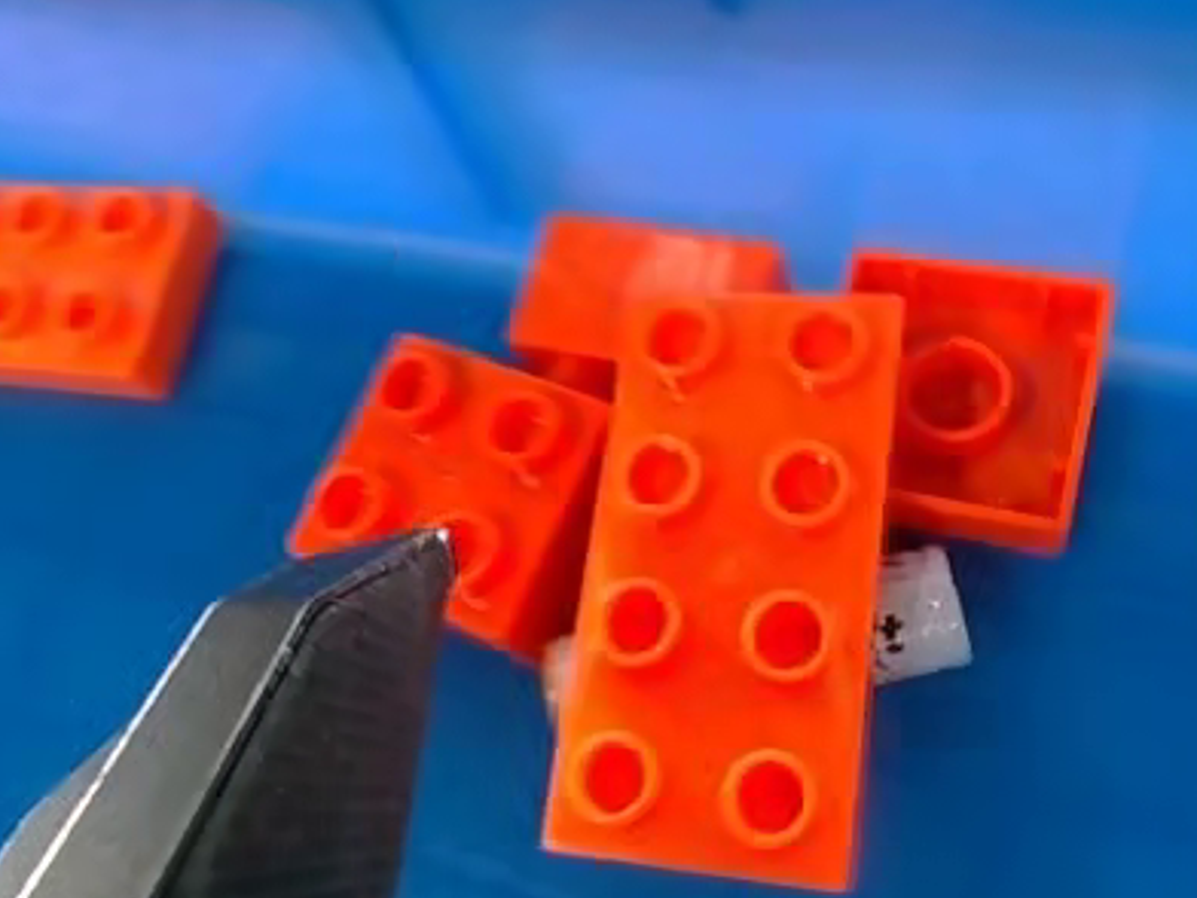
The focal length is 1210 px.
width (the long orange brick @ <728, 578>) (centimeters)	2.9
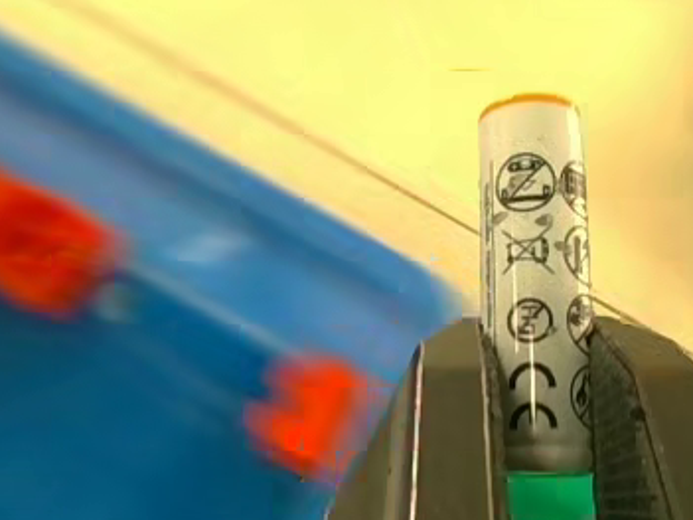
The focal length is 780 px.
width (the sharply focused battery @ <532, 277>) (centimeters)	1.4
